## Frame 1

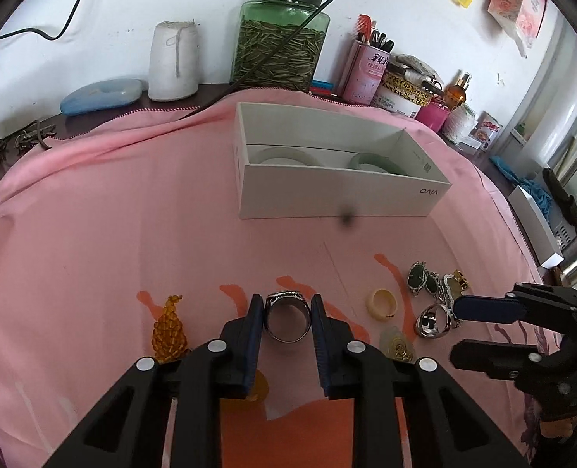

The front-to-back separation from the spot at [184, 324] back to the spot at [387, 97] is 0.24 metres.
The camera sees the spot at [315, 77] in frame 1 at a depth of 0.36 metres.
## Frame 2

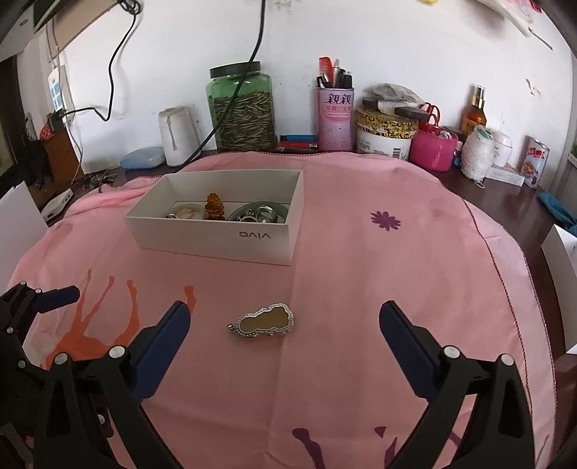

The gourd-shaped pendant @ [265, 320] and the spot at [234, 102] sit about 0.31 metres from each other.
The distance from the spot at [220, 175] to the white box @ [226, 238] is 0.10 metres.
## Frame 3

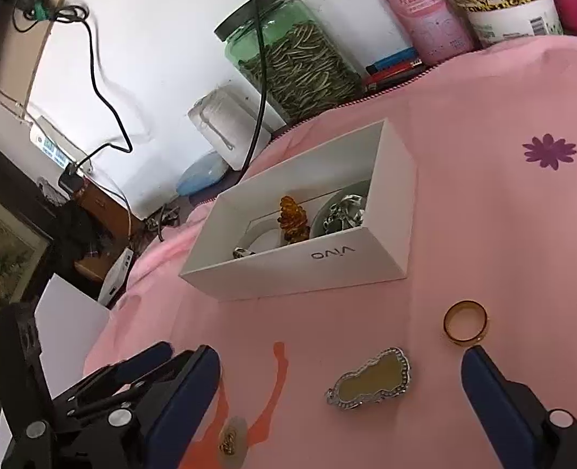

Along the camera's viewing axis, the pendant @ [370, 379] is 0.14 metres out.
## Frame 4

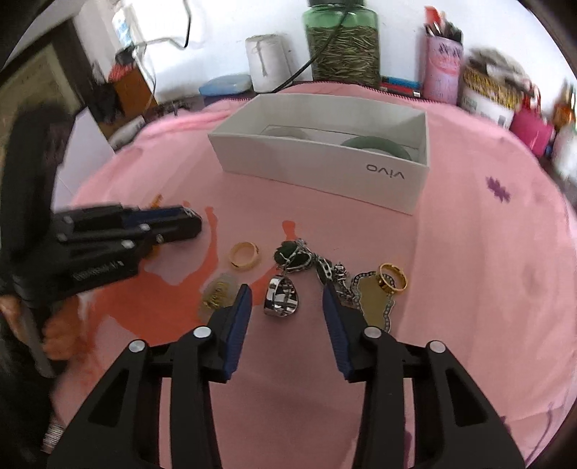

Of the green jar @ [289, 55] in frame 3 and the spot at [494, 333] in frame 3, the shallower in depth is the spot at [494, 333] in frame 3.
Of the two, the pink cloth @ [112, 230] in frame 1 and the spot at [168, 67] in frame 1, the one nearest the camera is the pink cloth @ [112, 230] in frame 1.
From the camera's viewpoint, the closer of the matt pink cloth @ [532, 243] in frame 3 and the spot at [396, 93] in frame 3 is the matt pink cloth @ [532, 243] in frame 3.
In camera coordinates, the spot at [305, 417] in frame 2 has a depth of 0.11 metres.
